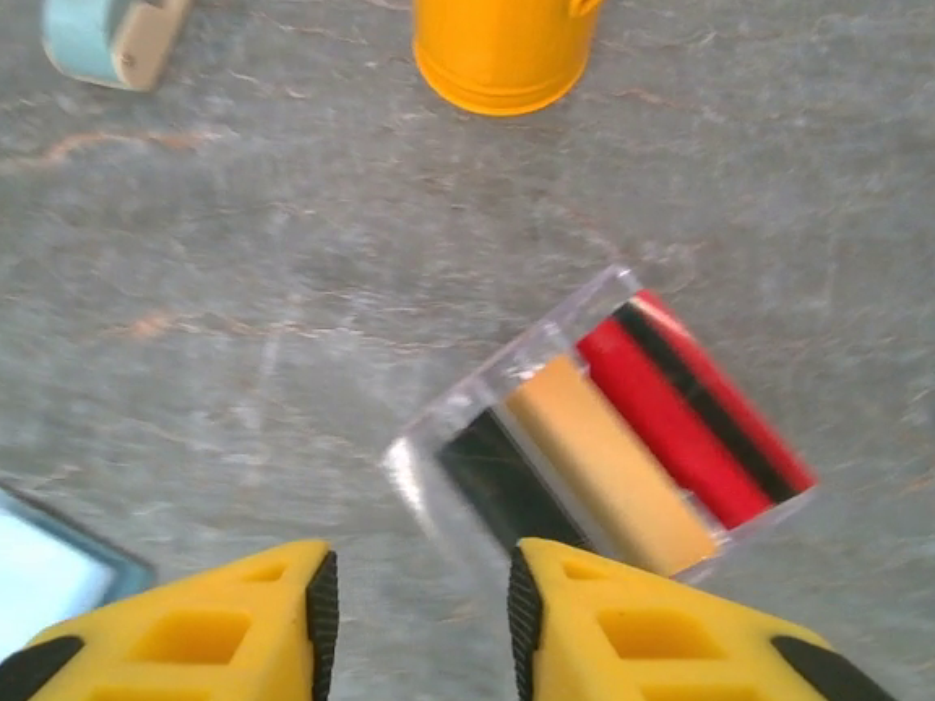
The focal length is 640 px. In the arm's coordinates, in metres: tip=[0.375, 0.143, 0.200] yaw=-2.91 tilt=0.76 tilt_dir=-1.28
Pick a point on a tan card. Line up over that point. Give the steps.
Tan card: at (611, 464)
Spot straight below the gripper: (450, 540)
Offset right in the image ≈ 0.058 m
Offset up in the image ≈ 0.026 m
Image right, in the arm's axes = (cos(yaw), sin(yaw)) = (cos(-2.91), sin(-2.91)) = (-0.973, -0.230)
Image up, in the arm's axes = (-sin(yaw), cos(yaw)) = (0.230, -0.973)
Move = offset right × image right + offset up × image up = 0.058 × (-0.973, -0.230) + 0.026 × (0.230, -0.973) = (-0.050, -0.039) m
Goal = tip + move = (0.375, 0.143) + (-0.050, -0.039) = (0.325, 0.104) m
Distance to move = √((-0.050)² + (-0.039)²) = 0.063 m
Lined up already (within 0.02 m)? 0.063 ≥ 0.02, so no
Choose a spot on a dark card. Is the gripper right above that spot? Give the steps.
Dark card: at (505, 489)
Spot straight below the gripper: (450, 540)
Offset right in the image ≈ 0.021 m
Offset up in the image ≈ 0.019 m
Image right, in the arm's axes = (cos(yaw), sin(yaw)) = (cos(-2.91), sin(-2.91)) = (-0.973, -0.230)
Image up, in the arm's axes = (-sin(yaw), cos(yaw)) = (0.230, -0.973)
Move = offset right × image right + offset up × image up = 0.021 × (-0.973, -0.230) + 0.019 × (0.230, -0.973) = (-0.016, -0.023) m
Goal = tip + move = (0.375, 0.143) + (-0.016, -0.023) = (0.359, 0.120) m
Distance to move = √((-0.016)² + (-0.023)²) = 0.028 m
Lined up (within 0.02 m)? 0.028 ≥ 0.02, so no
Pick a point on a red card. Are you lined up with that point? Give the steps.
Red card: at (692, 408)
Spot straight below the gripper: (450, 540)
Offset right in the image ≈ 0.087 m
Offset up in the image ≈ 0.045 m
Image right, in the arm's axes = (cos(yaw), sin(yaw)) = (cos(-2.91), sin(-2.91)) = (-0.973, -0.230)
Image up, in the arm's axes = (-sin(yaw), cos(yaw)) = (0.230, -0.973)
Move = offset right × image right + offset up × image up = 0.087 × (-0.973, -0.230) + 0.045 × (0.230, -0.973) = (-0.074, -0.064) m
Goal = tip + move = (0.375, 0.143) + (-0.074, -0.064) = (0.301, 0.079) m
Distance to move = √((-0.074)² + (-0.064)²) = 0.098 m
Lined up (within 0.02 m)? 0.098 ≥ 0.02, so no
